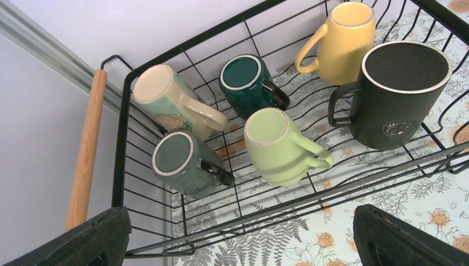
To centre the black cup at 406,71 by extending the frame, which side should I extend, right or left? right
Suppose the camera faces due south. Is the grey-green mug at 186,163 on the west or east side of the pale green cup at 279,148? east
In a depth map where nearer surfaces are rendered brighter, which of the black cup at 406,71 or the dark teal cup at 251,91 would appear brighter? the black cup
Starting your eye at the pale green cup at 279,148 in the image and moving it to the black cup at 406,71, does your gaze move left or right? right
Cutting away the image from the top down, is the dark teal cup at 251,91 gone before the grey-green mug? yes
Which of the black cup at 406,71 or the dark teal cup at 251,91 could the wrist camera touch with a longer straight move? the dark teal cup
